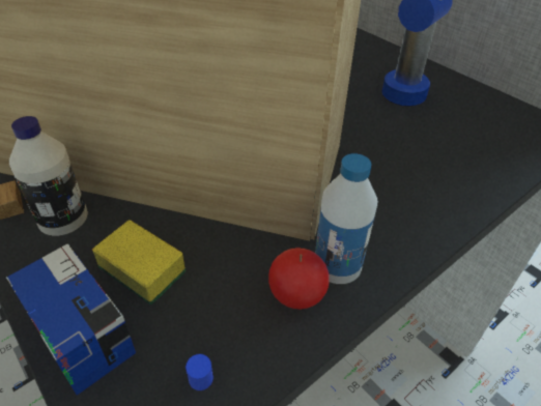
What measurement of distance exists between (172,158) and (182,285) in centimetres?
15.9

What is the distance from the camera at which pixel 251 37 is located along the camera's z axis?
1.485ft

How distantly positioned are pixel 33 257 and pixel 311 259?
1.182 feet

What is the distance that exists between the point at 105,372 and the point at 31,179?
24.4 centimetres

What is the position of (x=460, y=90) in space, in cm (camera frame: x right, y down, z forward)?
(35.9, -21.4, 90.7)

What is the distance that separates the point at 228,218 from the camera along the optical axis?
25.50 inches

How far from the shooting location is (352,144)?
30.87 inches

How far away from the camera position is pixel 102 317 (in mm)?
462

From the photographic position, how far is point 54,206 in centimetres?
59.6

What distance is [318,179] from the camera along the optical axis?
22.11 inches

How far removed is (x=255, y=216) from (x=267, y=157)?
10.7 centimetres

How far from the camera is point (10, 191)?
652 mm

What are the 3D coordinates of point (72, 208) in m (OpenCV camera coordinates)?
(-0.264, 0.007, 0.616)

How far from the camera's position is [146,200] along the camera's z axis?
26.34 inches
